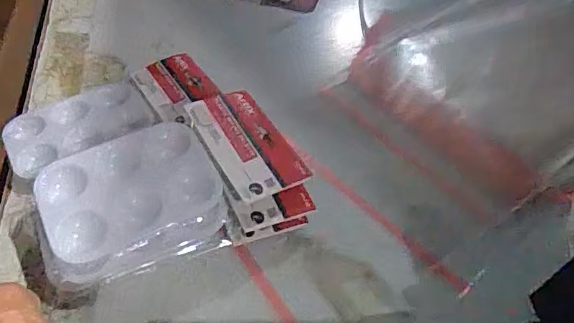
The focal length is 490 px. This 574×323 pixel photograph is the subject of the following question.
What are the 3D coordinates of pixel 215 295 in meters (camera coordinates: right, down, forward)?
(-0.051, 0.095, 0.345)

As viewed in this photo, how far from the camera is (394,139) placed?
44.8 centimetres

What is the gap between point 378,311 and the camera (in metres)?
0.36

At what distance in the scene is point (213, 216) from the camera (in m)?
0.35

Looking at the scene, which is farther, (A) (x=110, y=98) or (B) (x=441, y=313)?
(A) (x=110, y=98)

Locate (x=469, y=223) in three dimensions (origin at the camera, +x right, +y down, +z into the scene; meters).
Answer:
(0.144, 0.049, 0.408)

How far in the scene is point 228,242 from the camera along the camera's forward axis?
358 mm

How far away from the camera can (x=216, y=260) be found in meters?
0.35

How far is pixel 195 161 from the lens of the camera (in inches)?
14.25

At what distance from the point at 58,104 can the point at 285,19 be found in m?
0.26

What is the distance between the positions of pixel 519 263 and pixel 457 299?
0.185ft

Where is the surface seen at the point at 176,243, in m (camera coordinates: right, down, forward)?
(-0.078, 0.058, 0.340)

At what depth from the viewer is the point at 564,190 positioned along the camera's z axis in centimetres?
42.5

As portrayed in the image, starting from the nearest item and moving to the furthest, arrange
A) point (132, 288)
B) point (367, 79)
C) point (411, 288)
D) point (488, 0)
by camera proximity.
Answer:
point (132, 288), point (411, 288), point (367, 79), point (488, 0)

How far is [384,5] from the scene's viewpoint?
0.56 m

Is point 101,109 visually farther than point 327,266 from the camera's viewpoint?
Yes

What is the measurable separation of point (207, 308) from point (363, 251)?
0.12 meters

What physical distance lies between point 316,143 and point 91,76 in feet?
0.77

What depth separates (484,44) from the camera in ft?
1.72

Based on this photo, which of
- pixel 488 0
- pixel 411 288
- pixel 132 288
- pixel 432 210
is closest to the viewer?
pixel 132 288

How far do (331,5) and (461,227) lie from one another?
29.3 centimetres

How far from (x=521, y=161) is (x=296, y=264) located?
22.0 centimetres

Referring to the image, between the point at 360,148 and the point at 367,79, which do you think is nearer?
the point at 360,148
